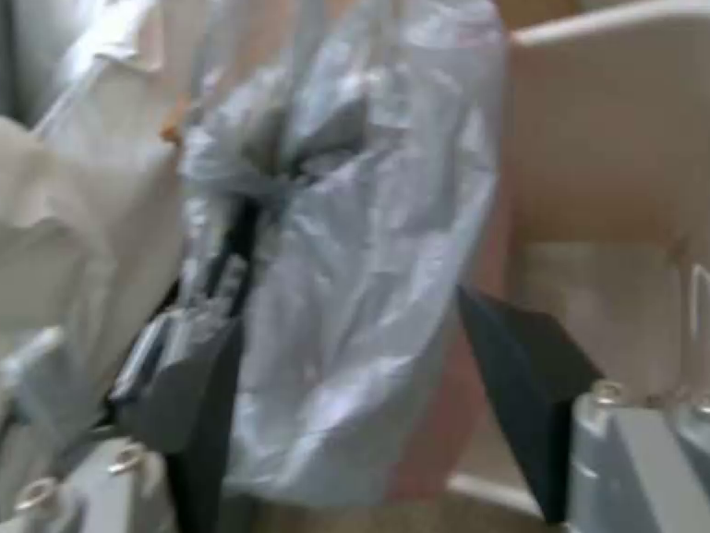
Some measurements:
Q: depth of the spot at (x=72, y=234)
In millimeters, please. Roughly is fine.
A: 435 millimeters
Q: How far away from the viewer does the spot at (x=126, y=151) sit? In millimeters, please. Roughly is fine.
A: 561 millimeters
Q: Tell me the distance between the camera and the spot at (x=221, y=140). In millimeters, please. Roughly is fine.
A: 239 millimeters
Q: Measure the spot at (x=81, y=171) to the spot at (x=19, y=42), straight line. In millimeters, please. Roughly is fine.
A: 231 millimeters
